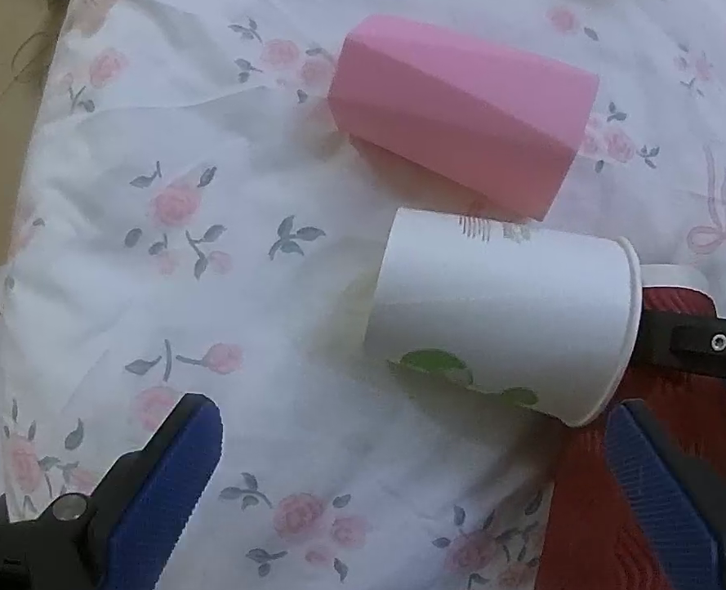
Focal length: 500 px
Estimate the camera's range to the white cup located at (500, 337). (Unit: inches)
Approx. 6.0 in
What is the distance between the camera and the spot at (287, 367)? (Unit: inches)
Approx. 7.5 in
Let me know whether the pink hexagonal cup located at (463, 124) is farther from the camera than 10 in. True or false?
False
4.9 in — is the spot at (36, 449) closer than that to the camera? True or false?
False
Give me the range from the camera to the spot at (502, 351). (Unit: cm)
Approx. 15.4 cm
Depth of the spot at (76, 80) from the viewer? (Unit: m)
Approx. 0.197 m
